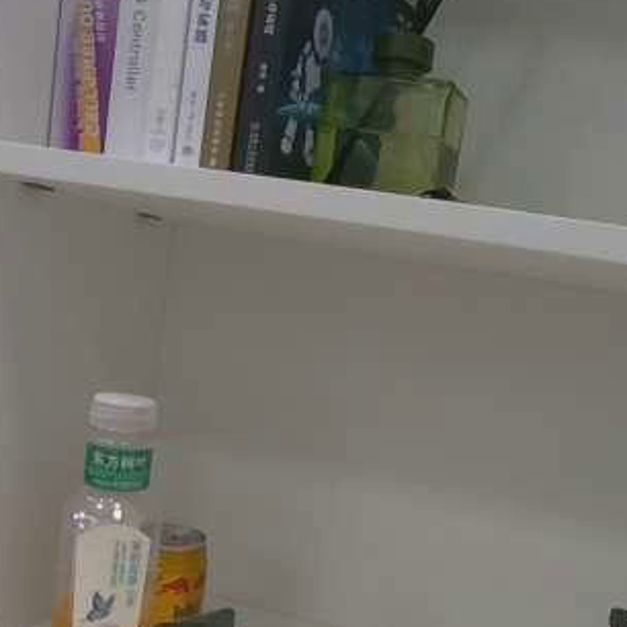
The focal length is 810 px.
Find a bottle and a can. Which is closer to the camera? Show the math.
Bottle: at (107, 525), depth ~ 49.8 cm
Can: at (177, 597), depth ~ 59.1 cm
Compare the depths: 49.8 < 59.1
Answer: bottle
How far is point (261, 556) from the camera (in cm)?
72.5
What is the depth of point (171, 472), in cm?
73.7
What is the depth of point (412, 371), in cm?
66.9
